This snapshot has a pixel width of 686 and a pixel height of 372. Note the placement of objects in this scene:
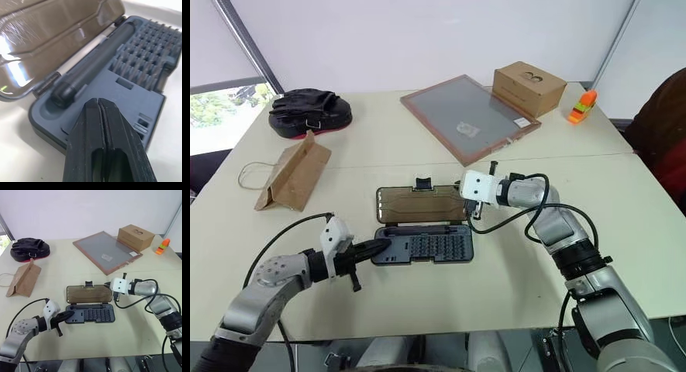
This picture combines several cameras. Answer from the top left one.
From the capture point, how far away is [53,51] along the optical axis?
0.425 feet

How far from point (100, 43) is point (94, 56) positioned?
0.025 m

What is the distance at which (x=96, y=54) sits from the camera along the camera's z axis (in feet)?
0.447

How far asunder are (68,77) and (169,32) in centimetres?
14.8

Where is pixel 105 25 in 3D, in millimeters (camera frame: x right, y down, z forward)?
(18, -82, 189)

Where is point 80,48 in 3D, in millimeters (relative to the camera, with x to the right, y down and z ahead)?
(-11, -44, 154)

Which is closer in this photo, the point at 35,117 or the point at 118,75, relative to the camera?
the point at 35,117

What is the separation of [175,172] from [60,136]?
0.268 feet

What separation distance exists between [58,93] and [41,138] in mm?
34

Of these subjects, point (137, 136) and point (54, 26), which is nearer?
point (137, 136)

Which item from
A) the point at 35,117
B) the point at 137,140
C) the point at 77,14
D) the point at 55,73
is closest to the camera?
the point at 137,140

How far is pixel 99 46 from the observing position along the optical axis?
0.147 m

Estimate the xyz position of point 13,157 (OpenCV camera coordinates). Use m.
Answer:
(-0.050, 0.043, 0.093)

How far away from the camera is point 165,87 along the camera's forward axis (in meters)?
0.153

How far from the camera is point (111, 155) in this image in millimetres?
58

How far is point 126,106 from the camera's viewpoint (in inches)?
4.39

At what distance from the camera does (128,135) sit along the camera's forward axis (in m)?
0.063

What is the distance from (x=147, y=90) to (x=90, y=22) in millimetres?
102

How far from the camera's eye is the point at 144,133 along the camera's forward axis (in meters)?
0.100

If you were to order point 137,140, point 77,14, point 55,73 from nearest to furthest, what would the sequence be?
point 137,140, point 55,73, point 77,14

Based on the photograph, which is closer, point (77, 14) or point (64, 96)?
point (64, 96)

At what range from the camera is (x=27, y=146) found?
0.323 feet
